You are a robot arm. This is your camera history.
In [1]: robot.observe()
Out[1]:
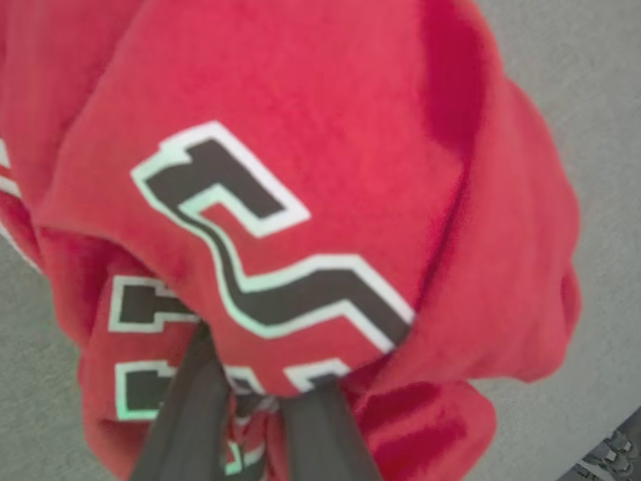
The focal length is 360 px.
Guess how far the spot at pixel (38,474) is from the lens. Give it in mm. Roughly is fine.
116
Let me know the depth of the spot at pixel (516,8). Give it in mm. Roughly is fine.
187
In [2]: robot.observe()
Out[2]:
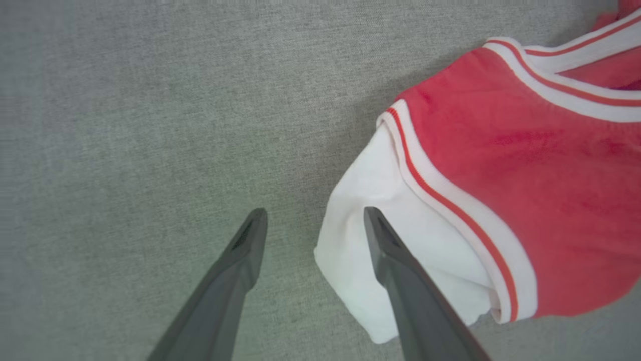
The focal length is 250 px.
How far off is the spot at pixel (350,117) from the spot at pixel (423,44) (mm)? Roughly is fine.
62
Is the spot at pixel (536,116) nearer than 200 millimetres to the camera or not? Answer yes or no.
yes
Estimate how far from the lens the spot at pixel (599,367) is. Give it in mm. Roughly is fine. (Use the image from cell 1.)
204
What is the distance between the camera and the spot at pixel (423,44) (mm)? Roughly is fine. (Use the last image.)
141
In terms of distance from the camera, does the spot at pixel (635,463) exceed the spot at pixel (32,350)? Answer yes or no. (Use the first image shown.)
yes
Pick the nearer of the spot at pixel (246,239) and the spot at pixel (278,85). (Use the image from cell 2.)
spot at pixel (246,239)
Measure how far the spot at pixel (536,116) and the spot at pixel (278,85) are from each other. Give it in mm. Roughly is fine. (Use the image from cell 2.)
140
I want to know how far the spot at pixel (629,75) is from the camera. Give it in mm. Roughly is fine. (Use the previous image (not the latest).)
213
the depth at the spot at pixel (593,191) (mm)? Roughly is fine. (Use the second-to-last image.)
200
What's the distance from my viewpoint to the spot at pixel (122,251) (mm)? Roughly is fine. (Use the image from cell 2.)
126
